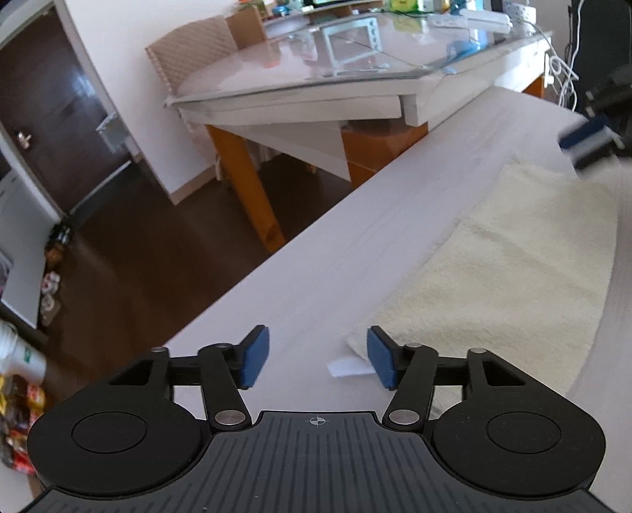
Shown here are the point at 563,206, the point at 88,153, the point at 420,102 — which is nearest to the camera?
the point at 563,206

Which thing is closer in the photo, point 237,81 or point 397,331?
point 397,331

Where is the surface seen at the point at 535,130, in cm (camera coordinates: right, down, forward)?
(30.2, -18.0, 29.3)

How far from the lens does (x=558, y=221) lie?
7.86 inches

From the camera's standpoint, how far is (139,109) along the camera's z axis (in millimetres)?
1209

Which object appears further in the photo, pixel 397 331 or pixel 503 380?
pixel 397 331

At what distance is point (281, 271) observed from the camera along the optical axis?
0.815 feet

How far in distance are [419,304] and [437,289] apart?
0.059 feet

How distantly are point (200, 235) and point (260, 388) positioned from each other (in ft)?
4.46

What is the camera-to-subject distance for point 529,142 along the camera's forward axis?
0.28m

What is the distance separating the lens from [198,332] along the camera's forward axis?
227 millimetres

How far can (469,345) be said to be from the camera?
0.17 metres

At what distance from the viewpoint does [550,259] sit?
0.598 feet

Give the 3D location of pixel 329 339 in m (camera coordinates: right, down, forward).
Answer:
(0.009, 0.054, 0.198)

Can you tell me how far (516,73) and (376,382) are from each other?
0.70m

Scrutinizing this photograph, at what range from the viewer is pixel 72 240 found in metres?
1.93

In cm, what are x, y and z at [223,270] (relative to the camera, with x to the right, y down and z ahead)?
(-39.8, 3.9, 122.6)

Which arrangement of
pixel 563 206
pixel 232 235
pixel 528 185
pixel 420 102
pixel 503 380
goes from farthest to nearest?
pixel 232 235
pixel 420 102
pixel 528 185
pixel 563 206
pixel 503 380

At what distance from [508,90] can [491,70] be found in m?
0.07

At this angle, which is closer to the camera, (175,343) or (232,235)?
(175,343)

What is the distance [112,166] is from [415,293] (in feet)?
10.46

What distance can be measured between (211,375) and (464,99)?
460 millimetres

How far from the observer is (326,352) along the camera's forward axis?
0.630 feet
